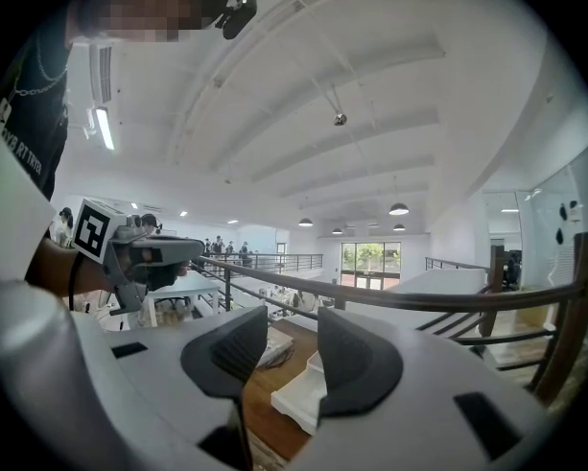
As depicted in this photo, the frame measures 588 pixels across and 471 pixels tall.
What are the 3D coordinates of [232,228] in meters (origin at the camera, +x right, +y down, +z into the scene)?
(-2.834, -0.311, 6.366)

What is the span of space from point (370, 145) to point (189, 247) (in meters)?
4.196

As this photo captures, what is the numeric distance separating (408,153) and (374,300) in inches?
171.11

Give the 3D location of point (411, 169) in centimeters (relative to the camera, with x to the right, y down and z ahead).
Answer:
(355.6, -199.4, 343.3)

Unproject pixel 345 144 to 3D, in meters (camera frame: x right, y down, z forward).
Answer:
(1.257, -2.207, 3.063)

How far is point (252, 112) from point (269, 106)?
368mm

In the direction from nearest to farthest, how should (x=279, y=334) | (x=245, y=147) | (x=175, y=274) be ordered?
(x=175, y=274)
(x=279, y=334)
(x=245, y=147)

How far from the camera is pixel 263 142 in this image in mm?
3327

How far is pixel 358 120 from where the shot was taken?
243.8 centimetres

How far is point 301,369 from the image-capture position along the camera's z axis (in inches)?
18.98

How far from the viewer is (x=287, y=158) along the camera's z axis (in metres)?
4.095

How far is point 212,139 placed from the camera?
296.3 centimetres

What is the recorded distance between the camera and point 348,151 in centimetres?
344.4

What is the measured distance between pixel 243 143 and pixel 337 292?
12.150 feet

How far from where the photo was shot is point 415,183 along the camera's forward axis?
4157 millimetres

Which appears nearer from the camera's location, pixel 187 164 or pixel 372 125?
pixel 372 125

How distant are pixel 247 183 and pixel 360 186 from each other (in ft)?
14.618

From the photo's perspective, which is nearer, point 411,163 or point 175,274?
point 175,274

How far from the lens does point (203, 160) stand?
3.805 m

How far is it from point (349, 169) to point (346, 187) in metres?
1.035

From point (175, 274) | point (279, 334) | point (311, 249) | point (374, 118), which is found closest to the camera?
point (175, 274)

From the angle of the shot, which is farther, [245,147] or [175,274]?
[245,147]

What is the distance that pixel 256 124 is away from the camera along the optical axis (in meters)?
2.645
